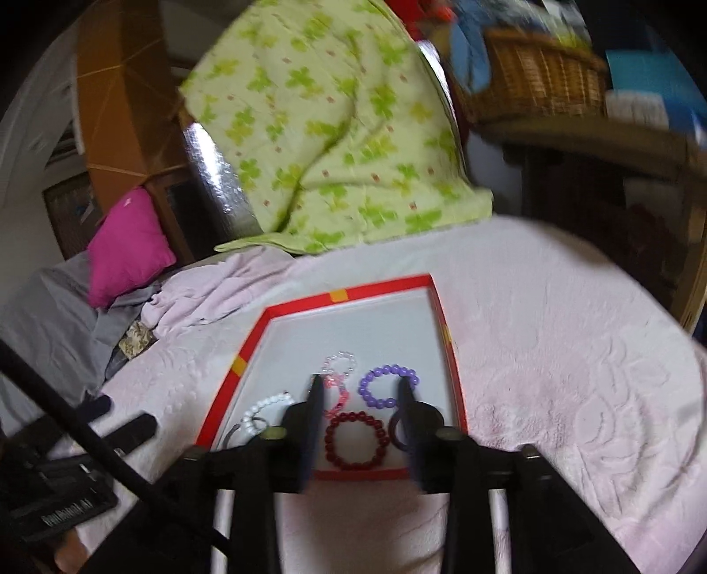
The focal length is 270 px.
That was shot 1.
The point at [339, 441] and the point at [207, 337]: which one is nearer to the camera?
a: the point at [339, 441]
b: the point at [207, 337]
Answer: a
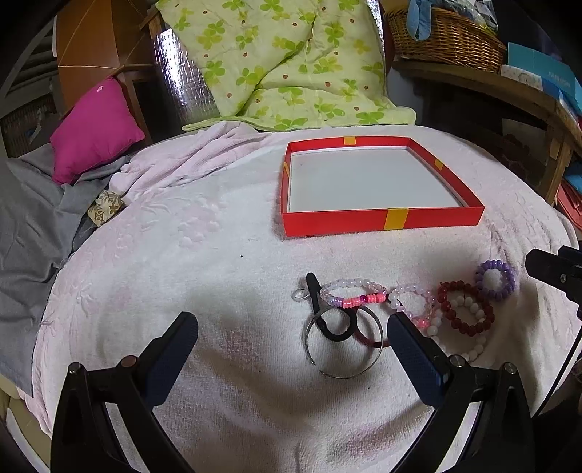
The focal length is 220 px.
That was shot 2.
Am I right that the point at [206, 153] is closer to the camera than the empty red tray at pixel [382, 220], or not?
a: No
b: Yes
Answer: a
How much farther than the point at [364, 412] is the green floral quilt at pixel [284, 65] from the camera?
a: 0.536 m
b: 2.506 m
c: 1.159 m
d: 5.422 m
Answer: a
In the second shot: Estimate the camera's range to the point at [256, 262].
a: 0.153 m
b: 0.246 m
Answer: b
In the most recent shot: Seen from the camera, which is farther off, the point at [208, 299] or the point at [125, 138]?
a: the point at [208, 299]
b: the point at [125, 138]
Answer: b
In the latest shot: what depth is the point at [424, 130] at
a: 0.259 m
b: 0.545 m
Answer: b
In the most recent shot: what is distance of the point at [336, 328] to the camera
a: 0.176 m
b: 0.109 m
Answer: a
